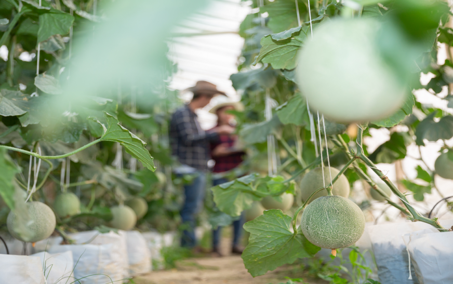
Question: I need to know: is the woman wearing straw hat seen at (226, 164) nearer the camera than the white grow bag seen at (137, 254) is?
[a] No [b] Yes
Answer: [a] No

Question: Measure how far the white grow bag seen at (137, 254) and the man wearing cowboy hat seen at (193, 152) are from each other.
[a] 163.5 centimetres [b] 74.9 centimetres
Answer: [a] 163.5 centimetres

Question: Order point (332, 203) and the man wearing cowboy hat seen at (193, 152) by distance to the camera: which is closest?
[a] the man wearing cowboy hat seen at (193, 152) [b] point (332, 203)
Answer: [b] point (332, 203)

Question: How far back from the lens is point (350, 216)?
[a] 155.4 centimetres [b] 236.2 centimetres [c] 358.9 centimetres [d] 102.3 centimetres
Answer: [a] 155.4 centimetres

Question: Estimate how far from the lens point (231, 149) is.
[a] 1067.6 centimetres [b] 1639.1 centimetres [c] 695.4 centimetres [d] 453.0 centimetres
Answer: [d] 453.0 centimetres

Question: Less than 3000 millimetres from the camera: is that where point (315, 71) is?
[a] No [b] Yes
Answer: [b] Yes

